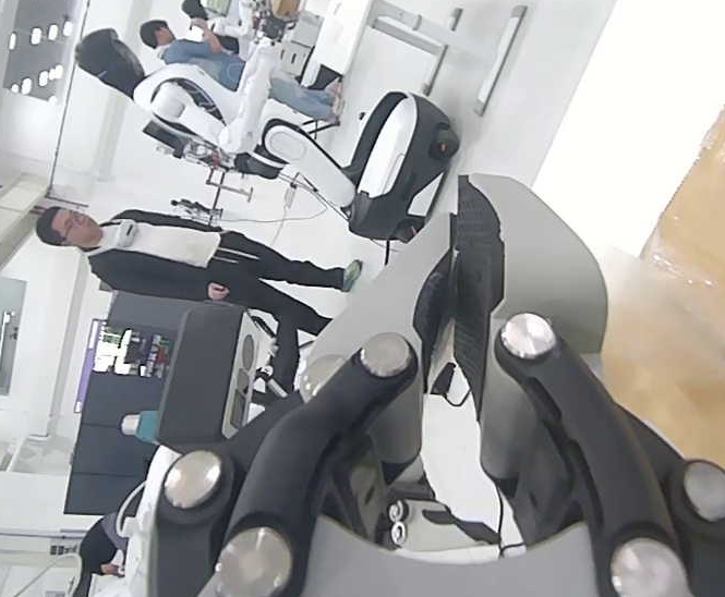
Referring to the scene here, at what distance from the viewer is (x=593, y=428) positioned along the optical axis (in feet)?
0.238

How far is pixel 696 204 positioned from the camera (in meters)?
0.267

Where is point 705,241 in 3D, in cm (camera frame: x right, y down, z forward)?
(18.7, -2.8, 25.8)

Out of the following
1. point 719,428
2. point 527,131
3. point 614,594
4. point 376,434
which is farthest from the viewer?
point 527,131

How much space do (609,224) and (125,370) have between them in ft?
16.327

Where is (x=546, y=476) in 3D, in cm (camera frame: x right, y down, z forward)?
(2.8, 2.8, 8.2)

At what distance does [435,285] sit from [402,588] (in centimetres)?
5.6

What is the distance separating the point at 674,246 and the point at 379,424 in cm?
26.5

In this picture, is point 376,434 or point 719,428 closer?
point 376,434

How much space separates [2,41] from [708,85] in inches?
304.46

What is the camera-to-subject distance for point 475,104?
2121mm

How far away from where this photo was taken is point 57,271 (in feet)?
21.248

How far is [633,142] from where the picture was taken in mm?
521

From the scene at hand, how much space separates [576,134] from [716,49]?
0.207 metres

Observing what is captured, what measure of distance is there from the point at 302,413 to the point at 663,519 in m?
0.051

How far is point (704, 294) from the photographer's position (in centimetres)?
25.6

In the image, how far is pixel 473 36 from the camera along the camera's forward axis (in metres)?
2.276

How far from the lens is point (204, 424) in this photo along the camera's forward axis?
0.254 m

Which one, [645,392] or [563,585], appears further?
[645,392]

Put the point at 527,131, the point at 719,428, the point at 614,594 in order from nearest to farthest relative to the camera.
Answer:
the point at 614,594, the point at 719,428, the point at 527,131

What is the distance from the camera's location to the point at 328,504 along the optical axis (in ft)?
0.255

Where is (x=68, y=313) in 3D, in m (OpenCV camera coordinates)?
(-3.314, 0.140, 6.600)

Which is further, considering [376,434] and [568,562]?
[376,434]
